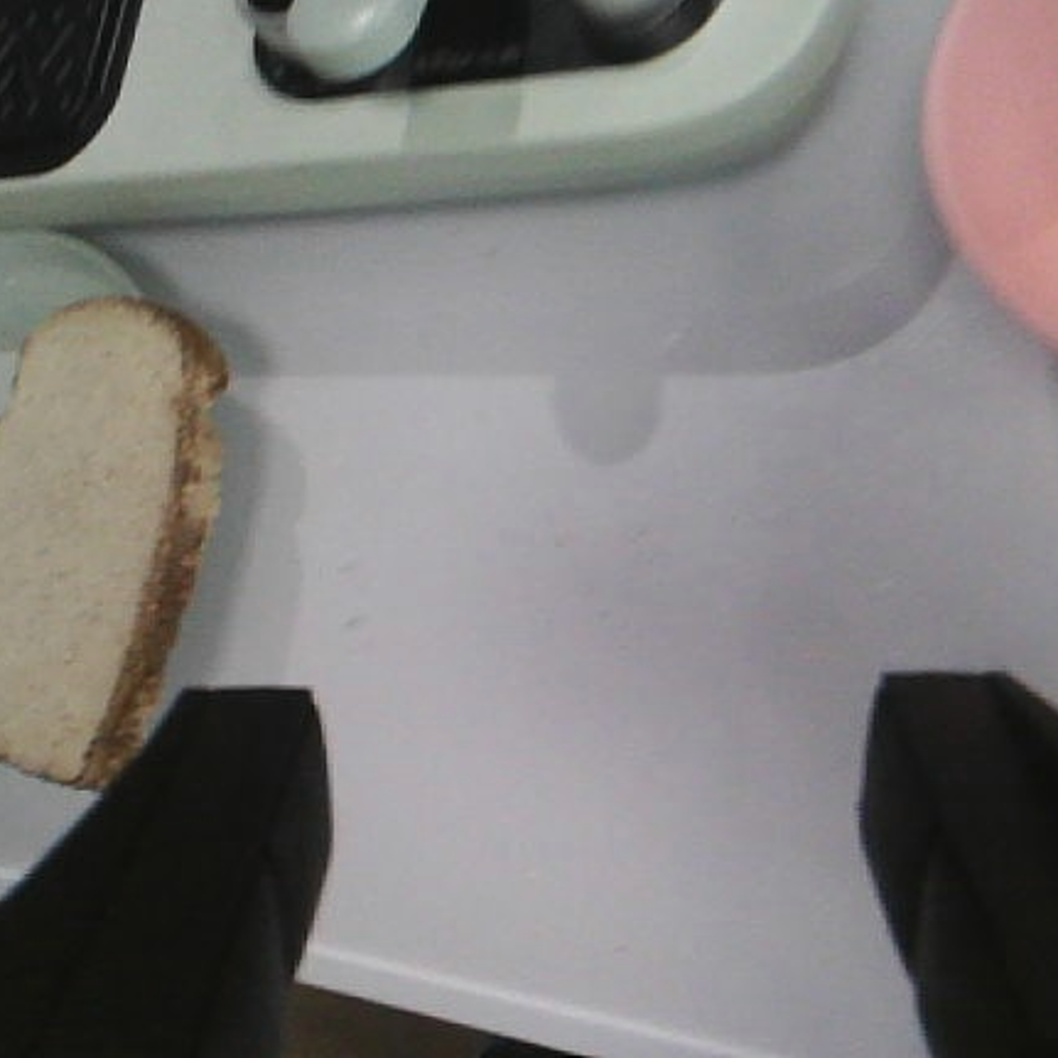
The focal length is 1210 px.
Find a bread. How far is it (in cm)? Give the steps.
Position in the image: (38, 666)
Edge pixels: (3, 757), (166, 310)
Apparent span = sqrt((166 - 3)^2 + (757 - 310)^2) = 476 px
Real span: about 13.1 cm
Distance from the camera = focal length * real span / apparent span = 1210 * 13.1 / 476 = 33.3 cm
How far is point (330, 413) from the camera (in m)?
0.366
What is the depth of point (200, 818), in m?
0.088
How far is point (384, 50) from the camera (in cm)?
27.4
